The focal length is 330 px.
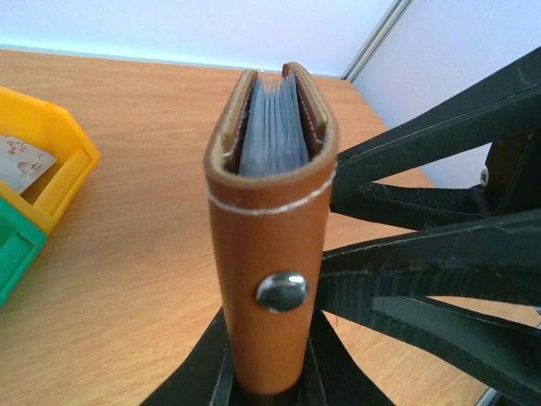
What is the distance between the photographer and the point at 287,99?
0.07 metres

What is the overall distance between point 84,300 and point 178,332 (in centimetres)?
9.8

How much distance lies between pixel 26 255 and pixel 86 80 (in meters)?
0.31

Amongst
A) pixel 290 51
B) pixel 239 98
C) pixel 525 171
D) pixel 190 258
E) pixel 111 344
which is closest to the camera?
pixel 239 98

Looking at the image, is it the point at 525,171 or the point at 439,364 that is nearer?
the point at 525,171

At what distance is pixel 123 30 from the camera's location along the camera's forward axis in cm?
55.2

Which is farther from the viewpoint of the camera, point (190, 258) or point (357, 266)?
point (190, 258)

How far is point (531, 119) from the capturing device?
0.271 ft

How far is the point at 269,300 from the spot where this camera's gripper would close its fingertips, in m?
0.06

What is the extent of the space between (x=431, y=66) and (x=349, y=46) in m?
0.21

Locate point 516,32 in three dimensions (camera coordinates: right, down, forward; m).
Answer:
(0.479, -0.323, 0.632)

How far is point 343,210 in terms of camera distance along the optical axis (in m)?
0.11

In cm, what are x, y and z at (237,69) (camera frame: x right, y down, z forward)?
(-6.5, -28.5, 71.8)

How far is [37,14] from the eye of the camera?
1.561 ft

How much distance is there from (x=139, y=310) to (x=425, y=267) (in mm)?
336

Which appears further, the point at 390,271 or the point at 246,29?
the point at 246,29

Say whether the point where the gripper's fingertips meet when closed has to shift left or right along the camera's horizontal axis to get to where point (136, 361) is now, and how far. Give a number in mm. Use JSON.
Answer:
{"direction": "left", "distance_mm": 125}

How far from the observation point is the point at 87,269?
34.1 centimetres

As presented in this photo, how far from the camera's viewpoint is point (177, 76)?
0.60 metres

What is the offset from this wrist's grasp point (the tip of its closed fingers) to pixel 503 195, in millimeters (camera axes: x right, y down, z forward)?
(74, -35, 8)

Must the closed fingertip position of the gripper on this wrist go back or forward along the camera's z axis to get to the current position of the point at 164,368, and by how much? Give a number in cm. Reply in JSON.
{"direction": "forward", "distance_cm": 22.3}

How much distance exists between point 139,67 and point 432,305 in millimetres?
607

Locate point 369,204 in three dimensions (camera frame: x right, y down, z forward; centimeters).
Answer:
(3.4, 0.1, 10.9)

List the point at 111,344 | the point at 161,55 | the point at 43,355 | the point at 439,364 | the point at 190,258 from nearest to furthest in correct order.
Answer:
the point at 43,355
the point at 111,344
the point at 190,258
the point at 439,364
the point at 161,55

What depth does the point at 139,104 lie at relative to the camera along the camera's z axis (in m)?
0.52

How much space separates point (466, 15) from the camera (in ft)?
2.27

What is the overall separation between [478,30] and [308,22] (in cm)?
35.1
